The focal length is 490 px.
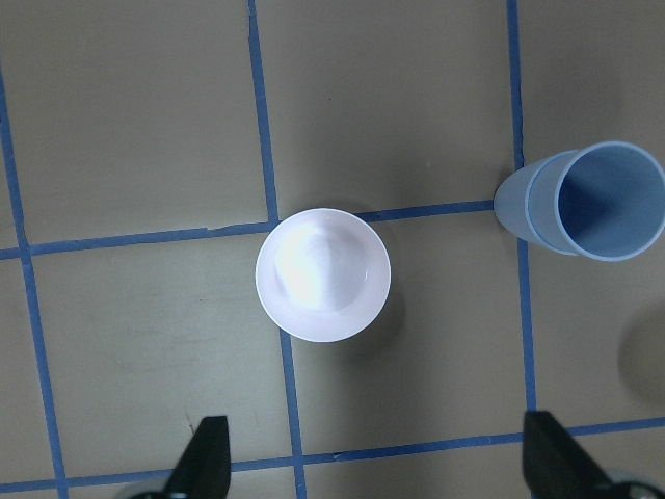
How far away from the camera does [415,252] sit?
467 millimetres

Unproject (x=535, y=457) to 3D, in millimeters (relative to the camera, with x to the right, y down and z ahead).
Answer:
(51, 55, 127)

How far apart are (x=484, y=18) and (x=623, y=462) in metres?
0.46

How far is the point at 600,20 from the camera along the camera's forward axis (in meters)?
0.44

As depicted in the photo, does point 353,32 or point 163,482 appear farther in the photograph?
point 163,482

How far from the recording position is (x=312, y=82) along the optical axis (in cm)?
44.6

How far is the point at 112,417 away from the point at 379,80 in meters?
0.41

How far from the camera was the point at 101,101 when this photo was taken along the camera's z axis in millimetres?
443

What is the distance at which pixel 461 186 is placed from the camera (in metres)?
0.46

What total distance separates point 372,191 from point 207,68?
18.8cm

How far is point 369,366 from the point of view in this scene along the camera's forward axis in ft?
1.57

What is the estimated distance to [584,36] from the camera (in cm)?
44.4

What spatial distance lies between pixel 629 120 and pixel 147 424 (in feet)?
1.80

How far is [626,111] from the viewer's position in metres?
0.45

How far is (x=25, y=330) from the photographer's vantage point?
466mm

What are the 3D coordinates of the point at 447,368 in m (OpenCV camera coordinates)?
(0.105, 0.119, 0.482)

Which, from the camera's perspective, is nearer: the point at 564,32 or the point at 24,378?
the point at 564,32

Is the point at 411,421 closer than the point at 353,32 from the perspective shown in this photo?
No

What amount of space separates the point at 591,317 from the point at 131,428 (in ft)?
1.53

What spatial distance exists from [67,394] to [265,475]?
21.1cm

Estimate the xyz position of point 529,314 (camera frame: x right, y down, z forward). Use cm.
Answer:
(18.5, 6.5, 47.8)
